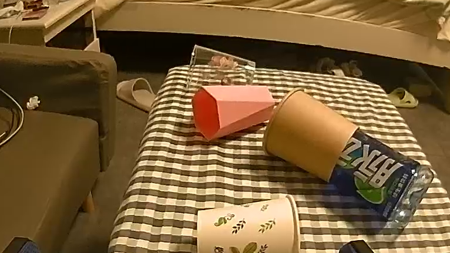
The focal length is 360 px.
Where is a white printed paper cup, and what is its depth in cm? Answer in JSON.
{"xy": [255, 236], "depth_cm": 27.3}
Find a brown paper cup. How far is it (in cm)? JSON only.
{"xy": [307, 133], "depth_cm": 38.0}
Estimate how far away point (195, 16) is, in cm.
147.7
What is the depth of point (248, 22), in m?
1.457
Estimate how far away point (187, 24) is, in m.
1.506
